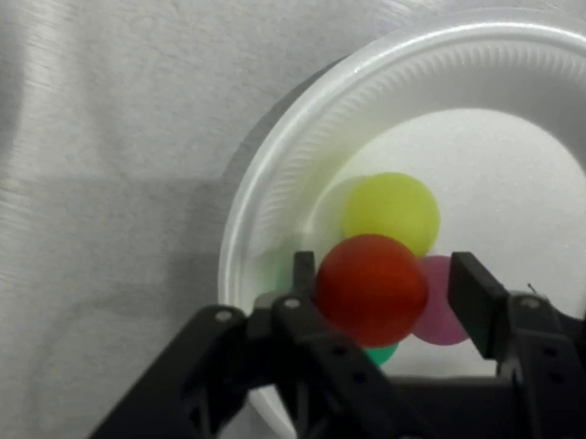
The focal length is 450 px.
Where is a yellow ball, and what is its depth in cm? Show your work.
Location: (394, 207)
Endpoints: (346, 198), (439, 221)
Apparent size = √((439 - 346)² + (221 - 198)²) = 96 px
Physical size ≈ 4.2 cm
Distance = focal length · physical size / apparent size = 450 · 4.2 / 96 = 19.7 cm
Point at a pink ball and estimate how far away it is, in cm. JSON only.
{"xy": [442, 310], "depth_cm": 17.8}
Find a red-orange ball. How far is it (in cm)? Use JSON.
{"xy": [373, 289], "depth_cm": 15.4}
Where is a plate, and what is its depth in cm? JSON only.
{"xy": [516, 183], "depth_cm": 21.2}
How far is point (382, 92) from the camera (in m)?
0.18
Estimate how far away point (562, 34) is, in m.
0.17
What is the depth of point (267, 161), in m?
0.17
